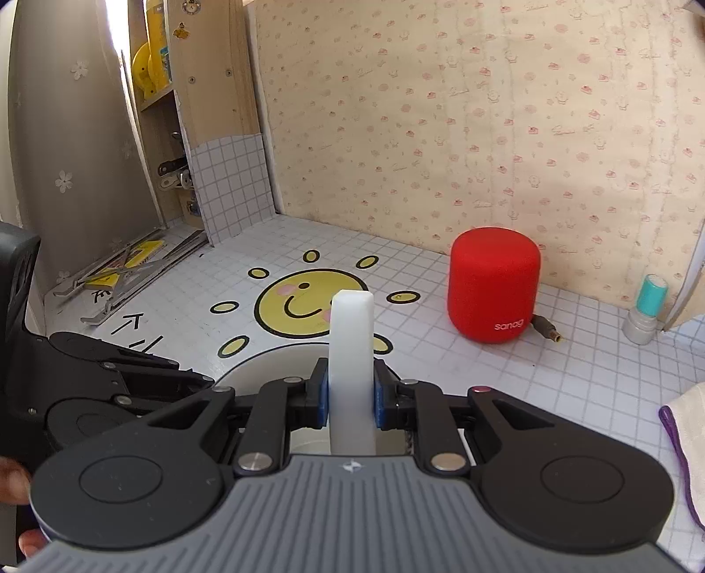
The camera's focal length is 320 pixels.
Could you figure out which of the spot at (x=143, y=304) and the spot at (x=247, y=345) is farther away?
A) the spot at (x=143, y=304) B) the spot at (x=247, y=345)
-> A
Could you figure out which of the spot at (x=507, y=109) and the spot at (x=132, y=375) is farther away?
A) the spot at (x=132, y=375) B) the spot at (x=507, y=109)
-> B
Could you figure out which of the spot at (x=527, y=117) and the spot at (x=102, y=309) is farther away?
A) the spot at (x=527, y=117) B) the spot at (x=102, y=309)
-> B
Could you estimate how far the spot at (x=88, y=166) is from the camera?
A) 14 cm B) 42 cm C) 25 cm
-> B
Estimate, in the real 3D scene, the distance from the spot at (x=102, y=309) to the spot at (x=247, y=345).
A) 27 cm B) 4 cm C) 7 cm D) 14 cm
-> A
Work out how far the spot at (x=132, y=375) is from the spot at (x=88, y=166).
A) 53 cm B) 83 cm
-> A
